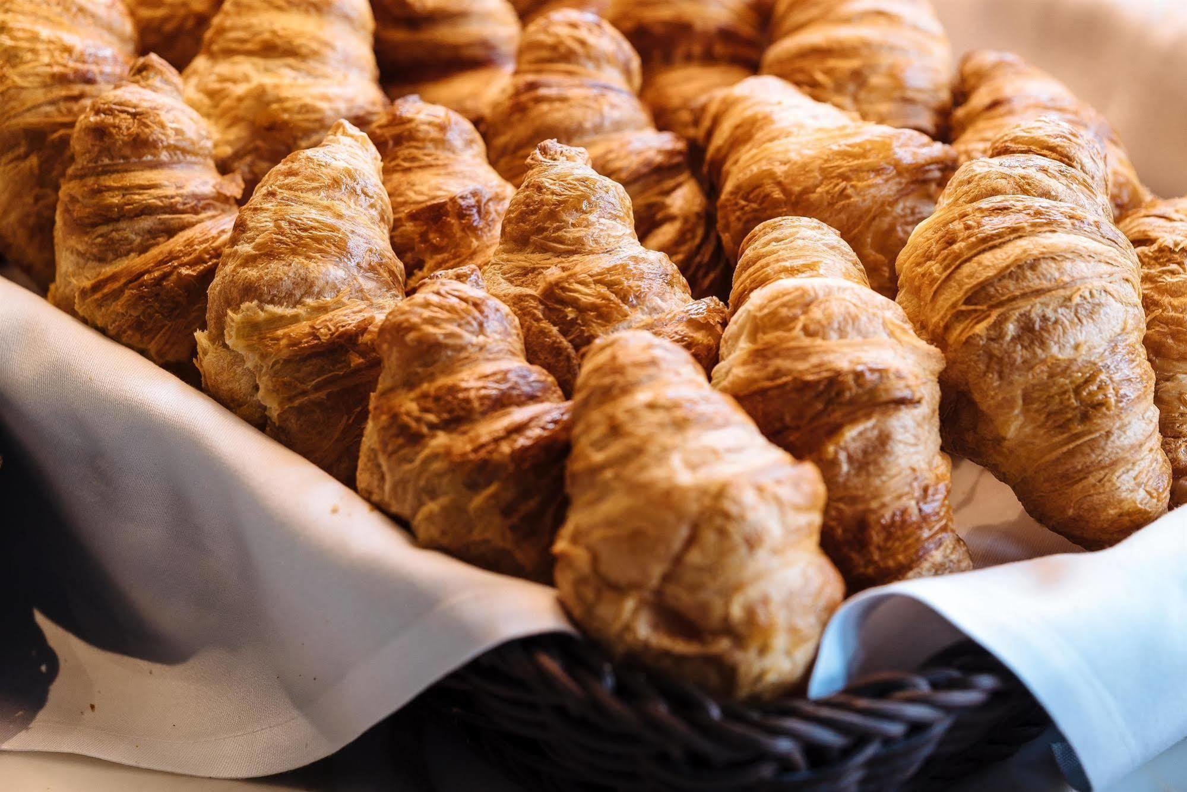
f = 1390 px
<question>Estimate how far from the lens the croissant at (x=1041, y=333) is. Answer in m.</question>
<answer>~0.355 metres.</answer>
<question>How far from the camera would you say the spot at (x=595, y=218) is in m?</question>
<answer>~0.395 metres.</answer>
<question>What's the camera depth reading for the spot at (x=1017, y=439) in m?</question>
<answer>~0.367 metres.</answer>
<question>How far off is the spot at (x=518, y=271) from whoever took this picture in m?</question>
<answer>~0.390 metres.</answer>
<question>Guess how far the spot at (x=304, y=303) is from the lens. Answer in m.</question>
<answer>~0.382 metres.</answer>
